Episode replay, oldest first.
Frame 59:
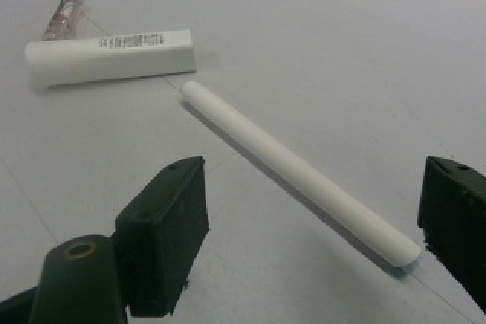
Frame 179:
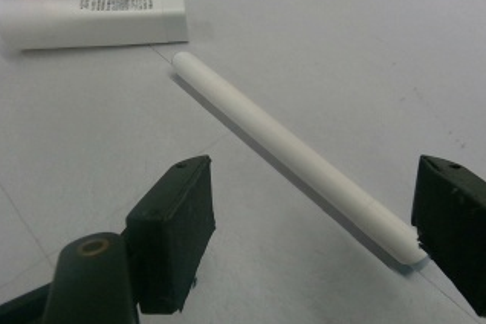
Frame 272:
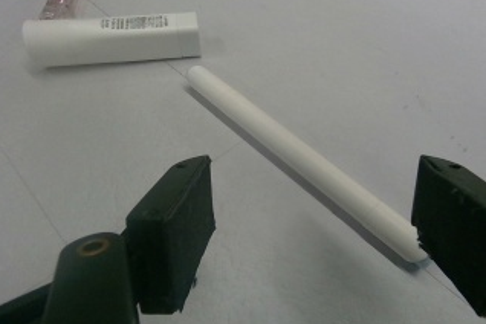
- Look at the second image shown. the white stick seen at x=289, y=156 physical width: 12 mm
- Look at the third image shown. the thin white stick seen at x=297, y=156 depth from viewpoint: 150 mm
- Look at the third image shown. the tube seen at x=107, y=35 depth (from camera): 176 mm
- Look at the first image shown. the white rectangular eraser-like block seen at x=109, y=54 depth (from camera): 185 mm
